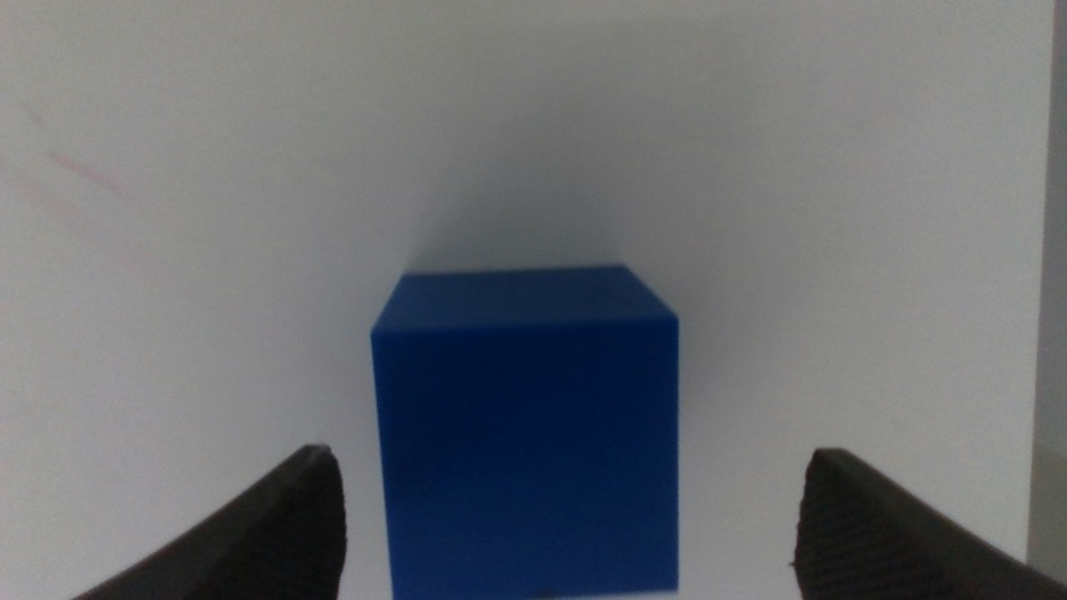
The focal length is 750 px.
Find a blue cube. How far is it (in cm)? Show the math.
Pixel: (527, 355)
Endpoints: (381, 440), (678, 427)
Size in the image = sqrt((678 - 381)^2 + (440 - 427)^2) = 297 px
Physical size ≈ 5.4 cm
Depth = focal length * physical size / size in the image = 750 * 5.4 / 297 = 13.6 cm
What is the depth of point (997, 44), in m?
0.164
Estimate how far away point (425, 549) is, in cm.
13.8
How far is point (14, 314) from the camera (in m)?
0.170
